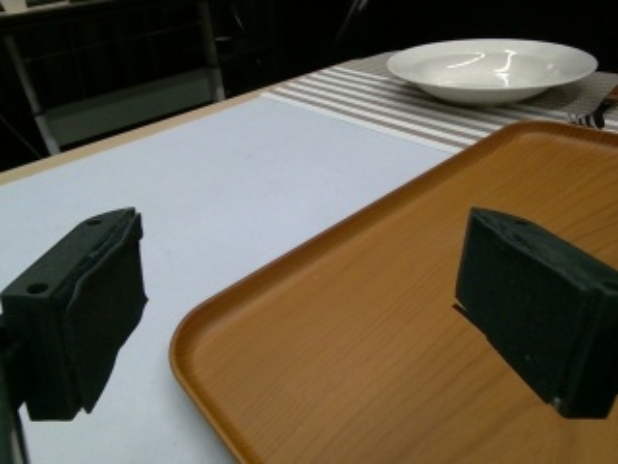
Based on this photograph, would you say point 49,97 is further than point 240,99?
Yes

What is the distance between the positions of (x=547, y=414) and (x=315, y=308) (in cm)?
11.2

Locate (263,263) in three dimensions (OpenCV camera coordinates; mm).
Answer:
(-30, 21, 272)

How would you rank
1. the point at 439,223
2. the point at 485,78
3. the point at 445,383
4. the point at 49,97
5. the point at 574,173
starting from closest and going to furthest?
the point at 445,383, the point at 439,223, the point at 574,173, the point at 485,78, the point at 49,97

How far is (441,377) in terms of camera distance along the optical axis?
193 mm

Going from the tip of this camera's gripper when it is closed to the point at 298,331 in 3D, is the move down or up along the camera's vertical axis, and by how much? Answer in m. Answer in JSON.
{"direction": "down", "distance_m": 0.050}

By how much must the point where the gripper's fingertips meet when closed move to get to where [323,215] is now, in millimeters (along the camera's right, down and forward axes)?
(10, -14, 203)

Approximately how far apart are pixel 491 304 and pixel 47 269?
9.0cm

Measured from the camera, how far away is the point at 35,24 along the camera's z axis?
1047 millimetres

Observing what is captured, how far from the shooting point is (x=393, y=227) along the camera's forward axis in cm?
28.9

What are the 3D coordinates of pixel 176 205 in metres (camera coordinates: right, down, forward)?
(-0.110, -0.022, 0.339)

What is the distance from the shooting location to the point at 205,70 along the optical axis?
1825 mm

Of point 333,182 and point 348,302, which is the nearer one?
point 348,302

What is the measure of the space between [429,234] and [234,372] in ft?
0.504

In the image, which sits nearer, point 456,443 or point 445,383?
point 456,443

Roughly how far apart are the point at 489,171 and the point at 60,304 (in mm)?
338

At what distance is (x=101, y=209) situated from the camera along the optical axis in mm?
342

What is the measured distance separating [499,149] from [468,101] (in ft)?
0.340

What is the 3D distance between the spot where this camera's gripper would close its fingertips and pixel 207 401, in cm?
11.6

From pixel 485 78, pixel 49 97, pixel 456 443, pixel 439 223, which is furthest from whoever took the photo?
pixel 49 97

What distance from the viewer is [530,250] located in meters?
0.084

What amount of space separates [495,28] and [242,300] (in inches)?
28.16

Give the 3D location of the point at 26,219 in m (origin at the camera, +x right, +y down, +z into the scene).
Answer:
(-0.242, -0.011, 0.337)

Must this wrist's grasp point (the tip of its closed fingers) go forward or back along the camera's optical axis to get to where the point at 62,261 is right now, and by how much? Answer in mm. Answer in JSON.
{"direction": "back", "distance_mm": 39}

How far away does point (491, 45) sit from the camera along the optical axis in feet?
1.839

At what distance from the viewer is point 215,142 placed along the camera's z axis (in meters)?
0.445

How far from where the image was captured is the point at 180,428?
18.2 centimetres
